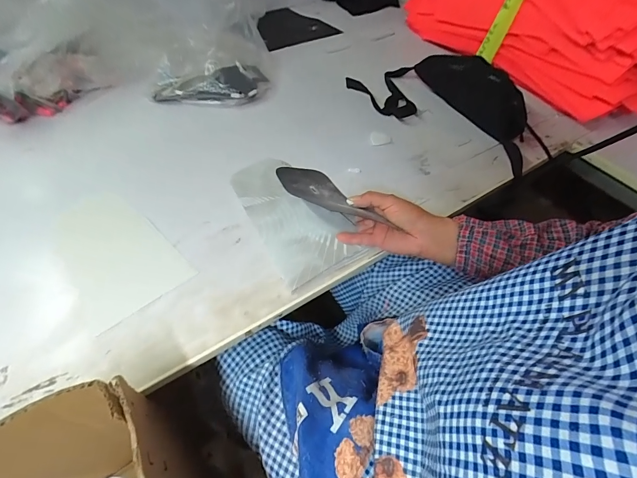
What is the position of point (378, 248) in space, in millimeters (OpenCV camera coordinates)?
(89, 13, 491)

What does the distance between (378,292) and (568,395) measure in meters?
0.369

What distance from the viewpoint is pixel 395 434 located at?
34.3 centimetres

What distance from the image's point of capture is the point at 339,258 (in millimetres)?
475

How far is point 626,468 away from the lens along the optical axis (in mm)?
129

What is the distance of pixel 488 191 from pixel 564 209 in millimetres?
271

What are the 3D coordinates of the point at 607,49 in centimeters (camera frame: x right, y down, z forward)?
(51.8, -34.0, 59.8)

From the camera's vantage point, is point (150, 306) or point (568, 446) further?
point (150, 306)

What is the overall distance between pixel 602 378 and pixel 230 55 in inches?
36.36

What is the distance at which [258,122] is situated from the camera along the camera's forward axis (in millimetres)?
771

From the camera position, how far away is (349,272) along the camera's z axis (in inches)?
18.67

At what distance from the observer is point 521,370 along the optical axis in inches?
8.39

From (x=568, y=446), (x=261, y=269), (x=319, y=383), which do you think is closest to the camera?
(x=568, y=446)

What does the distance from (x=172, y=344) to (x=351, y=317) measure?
1.009 ft

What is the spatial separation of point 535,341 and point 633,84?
674 millimetres

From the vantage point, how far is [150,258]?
0.497 meters

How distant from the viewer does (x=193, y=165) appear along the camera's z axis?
2.662 ft

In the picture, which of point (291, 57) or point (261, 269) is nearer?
point (261, 269)

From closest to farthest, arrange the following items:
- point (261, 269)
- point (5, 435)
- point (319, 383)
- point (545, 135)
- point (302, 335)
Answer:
point (5, 435)
point (319, 383)
point (261, 269)
point (302, 335)
point (545, 135)

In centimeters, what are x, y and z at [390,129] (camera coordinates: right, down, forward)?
(14.0, -21.3, 64.8)

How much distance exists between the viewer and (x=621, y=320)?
0.607ft

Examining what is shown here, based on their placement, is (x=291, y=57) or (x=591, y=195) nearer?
(x=591, y=195)

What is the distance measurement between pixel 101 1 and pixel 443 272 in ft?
2.787
